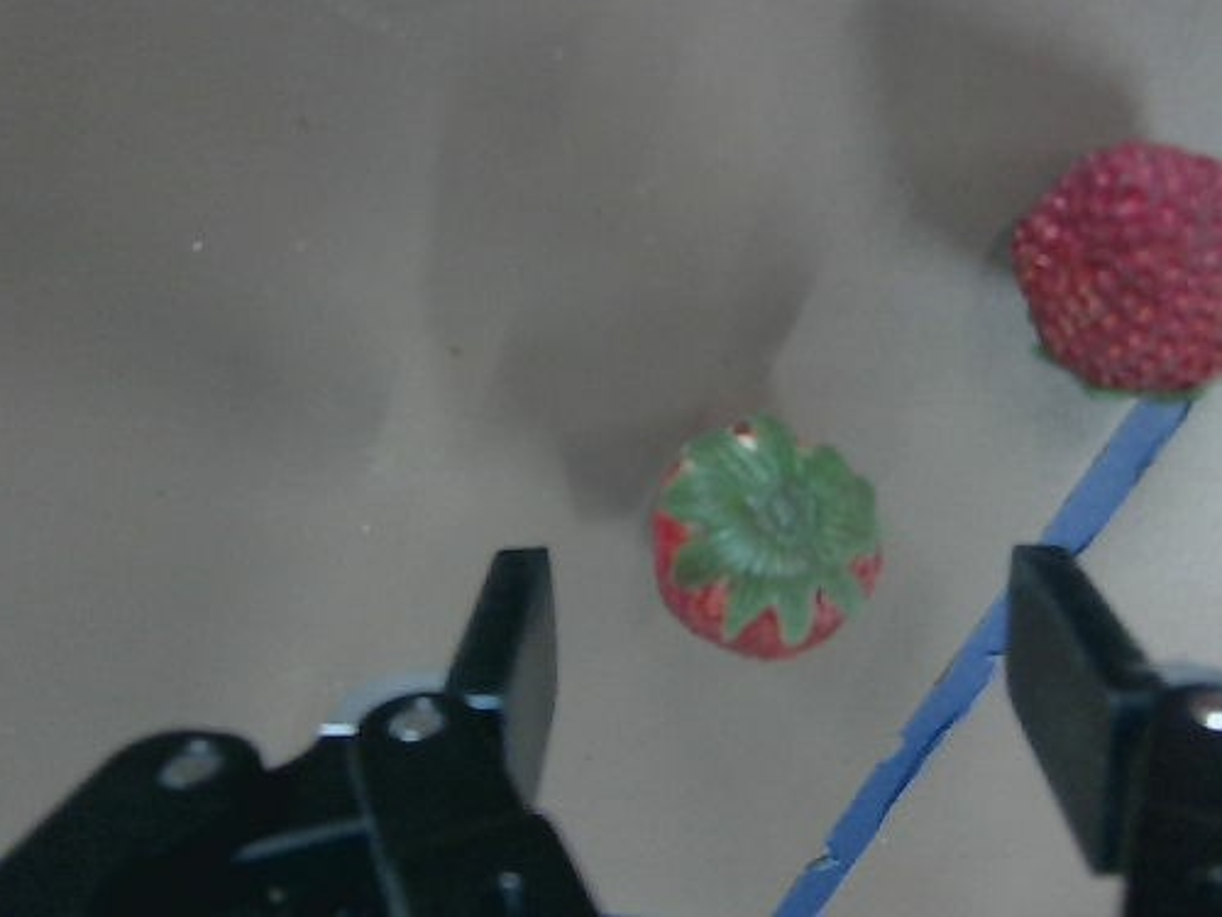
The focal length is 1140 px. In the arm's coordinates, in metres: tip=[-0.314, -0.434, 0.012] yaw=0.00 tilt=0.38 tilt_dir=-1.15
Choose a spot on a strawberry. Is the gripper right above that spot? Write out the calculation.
Strawberry: pixel (763, 524)
Where the gripper would land: (782, 603)
Error right in the picture ≈ -0.002 m
Error up in the picture ≈ 0.011 m
Picture right, in the arm's axes = (cos(yaw), sin(yaw)) = (cos(0.00), sin(0.00)) = (1.000, 0.000)
Picture up, in the arm's axes = (-sin(yaw), cos(yaw)) = (0.000, 1.000)
Move = error right · picture right + error up · picture up = -0.002 · (1.000, 0.000) + 0.011 · (0.000, 1.000) = (-0.002, 0.011) m
New position = tip + move = (-0.314, -0.434) + (-0.002, 0.011) = (-0.316, -0.423) m
Length of the move = √((-0.002)² + 0.011²) = 0.011 m
Lined up (within 0.02 m)? 0.011 < 0.02, so yes
